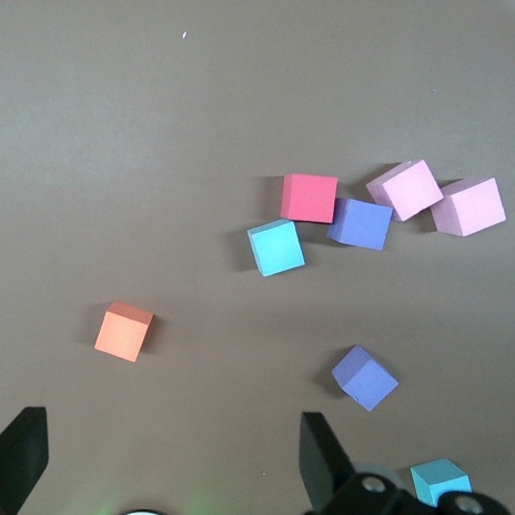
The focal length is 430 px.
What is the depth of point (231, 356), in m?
0.675
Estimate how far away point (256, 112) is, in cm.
60.6
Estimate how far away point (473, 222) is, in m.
0.569
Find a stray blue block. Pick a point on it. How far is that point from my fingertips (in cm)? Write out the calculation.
Where the fingertips would meet: at (174, 433), depth ≈ 16.4 cm
Stray blue block: at (440, 482), depth ≈ 65.1 cm
Ahead = object depth - fingertip depth = 65.1 - 16.4 = 48.7 cm
Right of the fingertips ≈ 37.5 cm
Down from the fingertips ≈ 26.0 cm
Straight-line distance = sqrt(ahead^2 + right^2 + down^2) = sqrt(48.7^2 + 37.5^2 + 26.0^2) = 66.7 cm
